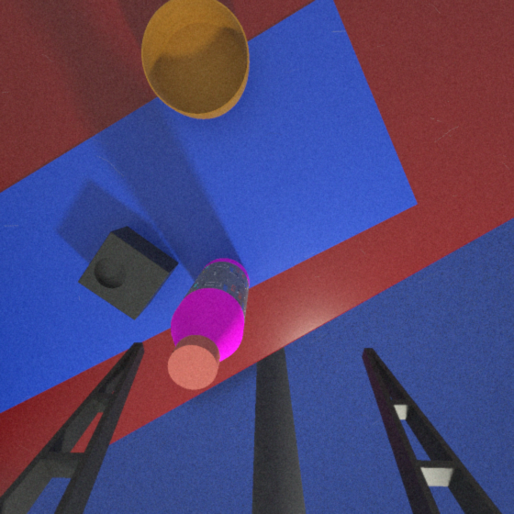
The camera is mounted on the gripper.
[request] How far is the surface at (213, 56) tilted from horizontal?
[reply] 0 deg
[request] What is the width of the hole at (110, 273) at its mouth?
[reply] 1.2in
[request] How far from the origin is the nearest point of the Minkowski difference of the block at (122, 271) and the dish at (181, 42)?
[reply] 5.0in
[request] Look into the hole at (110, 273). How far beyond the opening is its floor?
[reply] 0.3in
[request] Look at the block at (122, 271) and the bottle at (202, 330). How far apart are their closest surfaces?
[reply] 1.0in
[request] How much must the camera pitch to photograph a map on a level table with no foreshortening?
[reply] 14 deg
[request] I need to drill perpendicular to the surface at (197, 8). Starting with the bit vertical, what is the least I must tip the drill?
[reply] 85 deg
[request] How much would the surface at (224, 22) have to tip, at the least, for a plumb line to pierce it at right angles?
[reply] 83 deg
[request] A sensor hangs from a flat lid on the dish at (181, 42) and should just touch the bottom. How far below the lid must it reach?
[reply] 1.4in
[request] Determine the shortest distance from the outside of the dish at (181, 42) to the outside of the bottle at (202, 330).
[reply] 5.4in
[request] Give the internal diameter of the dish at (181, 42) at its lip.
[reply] 3.4in
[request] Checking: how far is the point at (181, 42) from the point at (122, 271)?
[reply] 8.8in
